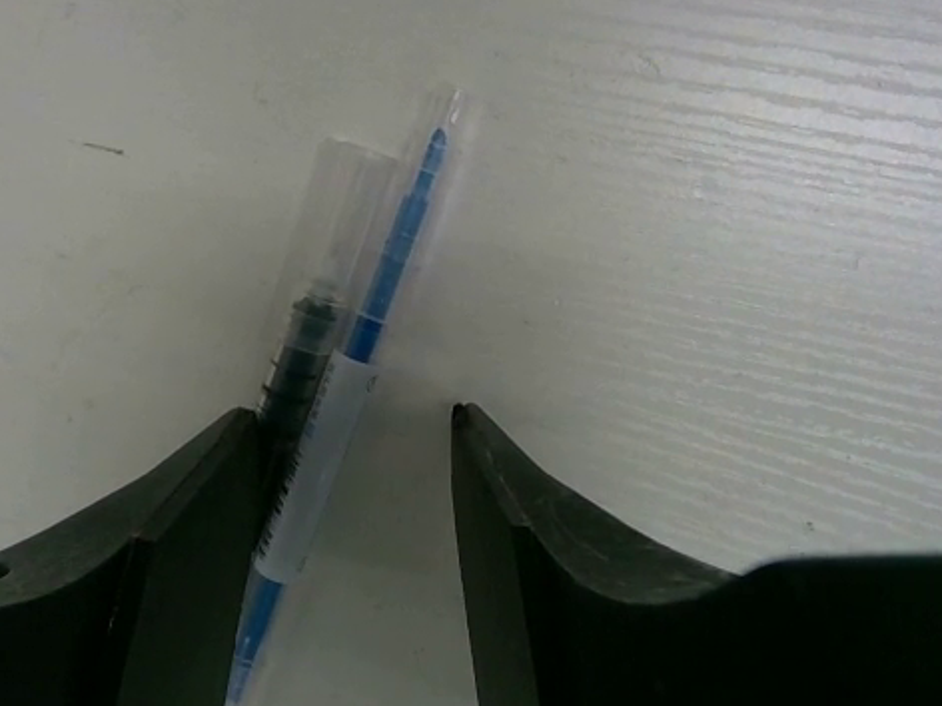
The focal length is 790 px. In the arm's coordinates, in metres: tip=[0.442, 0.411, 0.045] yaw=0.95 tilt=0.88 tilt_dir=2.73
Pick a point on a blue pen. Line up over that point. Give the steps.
Blue pen: pixel (350, 375)
Where the gripper would land: (360, 419)
Gap right in the picture ≈ -0.001 m
Gap up in the picture ≈ 0.009 m
Picture right, in the arm's axes = (cos(yaw), sin(yaw)) = (cos(0.95), sin(0.95)) = (0.582, 0.813)
Picture up, in the arm's axes = (-sin(yaw), cos(yaw)) = (-0.813, 0.582)
Move = gap right · picture right + gap up · picture up = -0.001 · (0.582, 0.813) + 0.009 · (-0.813, 0.582) = (-0.008, 0.004) m
Target = tip + move = (0.442, 0.411) + (-0.008, 0.004) = (0.434, 0.415) m
Distance to move = √((-0.008)² + 0.004²) = 0.009 m
Lined up already (within 0.02 m)? 0.009 < 0.02, so yes
